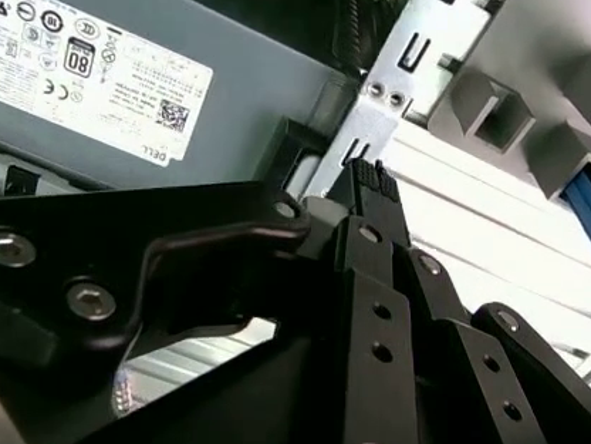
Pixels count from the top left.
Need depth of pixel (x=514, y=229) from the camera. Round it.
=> ~40 centimetres
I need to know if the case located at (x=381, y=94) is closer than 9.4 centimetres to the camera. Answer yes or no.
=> no
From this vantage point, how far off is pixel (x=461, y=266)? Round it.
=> ~42 centimetres
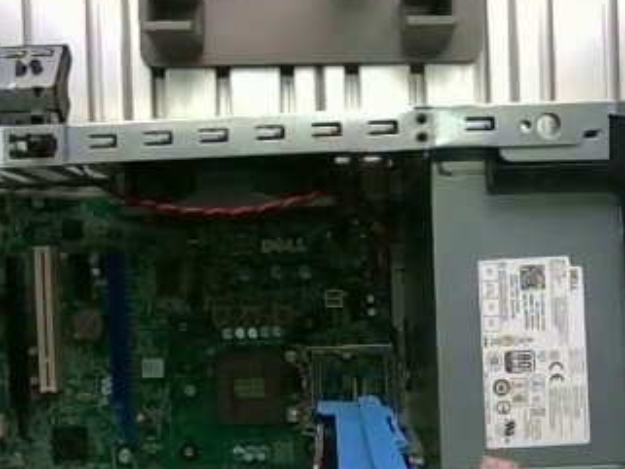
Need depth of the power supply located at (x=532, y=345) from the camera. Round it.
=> ~31 centimetres
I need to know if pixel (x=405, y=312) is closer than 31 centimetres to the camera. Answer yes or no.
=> no
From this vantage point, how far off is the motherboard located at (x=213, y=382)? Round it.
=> ~45 centimetres
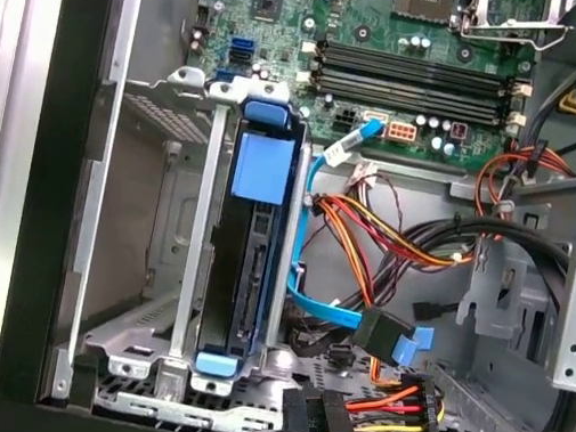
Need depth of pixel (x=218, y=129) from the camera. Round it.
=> ~19 centimetres
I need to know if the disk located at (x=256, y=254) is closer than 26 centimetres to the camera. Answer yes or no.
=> yes
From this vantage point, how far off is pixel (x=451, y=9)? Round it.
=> ~33 centimetres
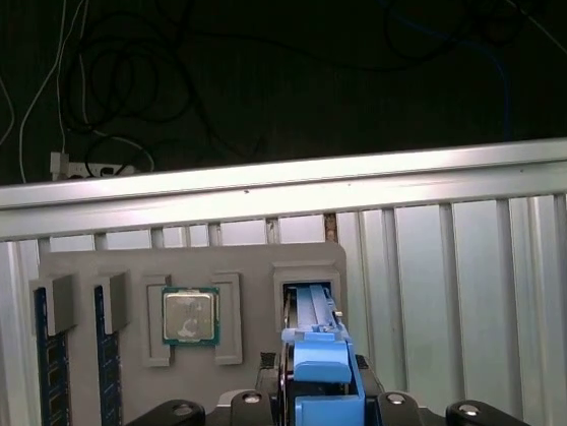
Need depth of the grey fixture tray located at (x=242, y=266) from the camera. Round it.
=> ~27 centimetres
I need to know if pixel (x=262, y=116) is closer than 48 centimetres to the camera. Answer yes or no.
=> no
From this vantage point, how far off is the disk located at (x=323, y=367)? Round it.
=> ~12 centimetres
